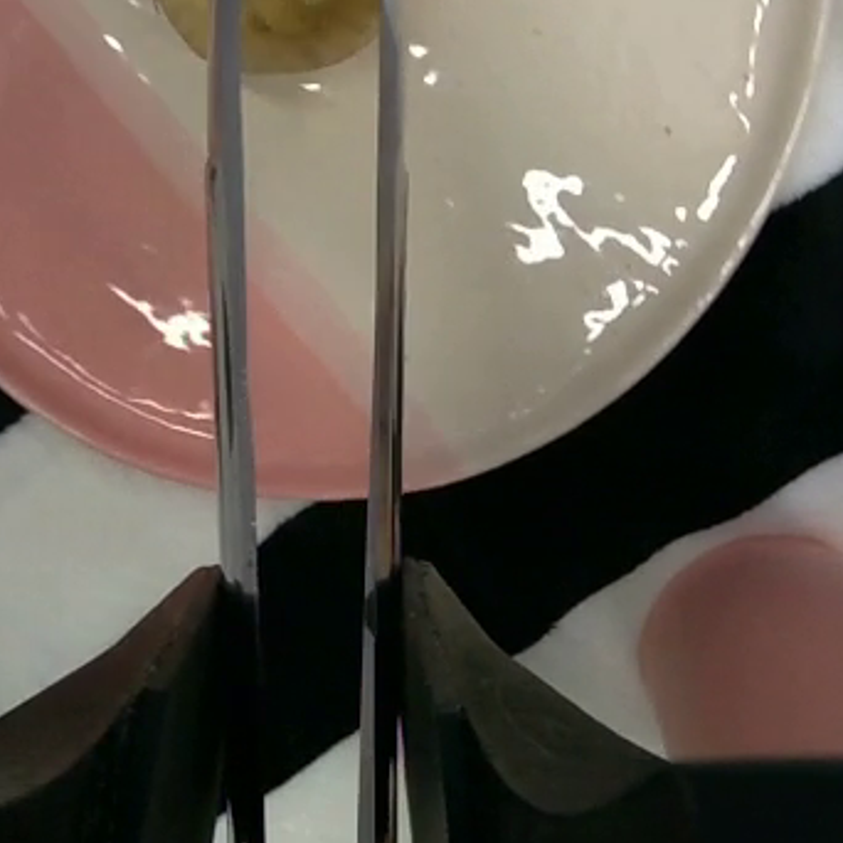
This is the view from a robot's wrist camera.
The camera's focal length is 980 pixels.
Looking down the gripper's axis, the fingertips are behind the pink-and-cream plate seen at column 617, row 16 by 5 inches.
